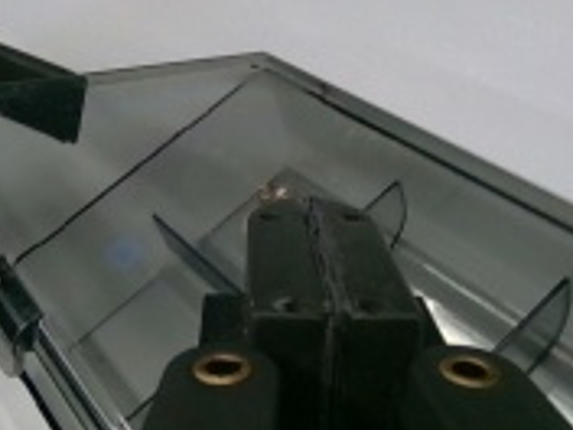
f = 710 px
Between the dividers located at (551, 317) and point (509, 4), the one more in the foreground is the dividers located at (551, 317).
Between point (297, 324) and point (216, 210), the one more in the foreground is point (297, 324).
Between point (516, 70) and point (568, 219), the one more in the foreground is point (568, 219).
